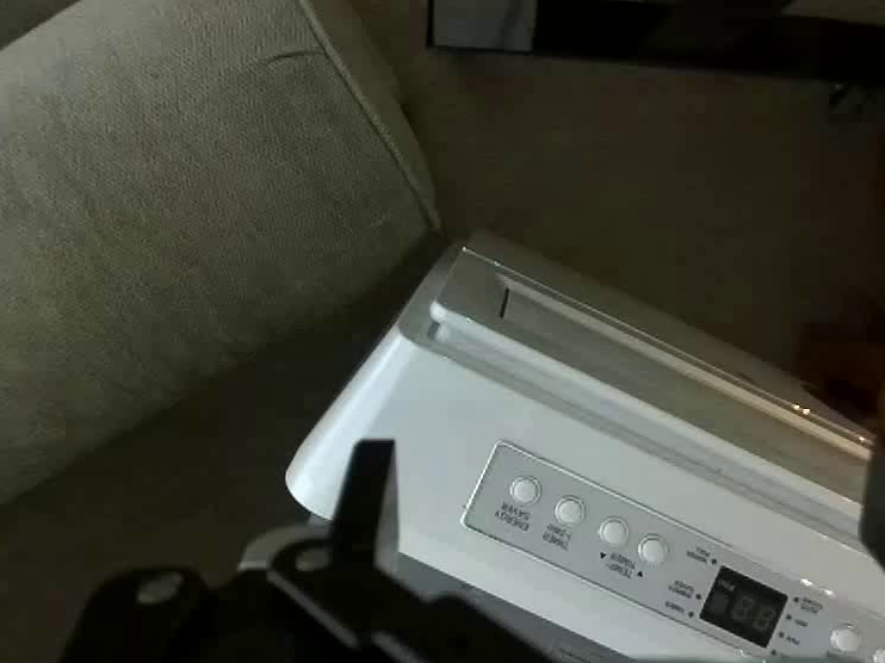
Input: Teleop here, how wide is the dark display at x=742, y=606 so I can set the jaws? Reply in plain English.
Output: Maybe 3.9cm.
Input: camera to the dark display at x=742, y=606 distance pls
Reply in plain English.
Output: Around 45.5cm.
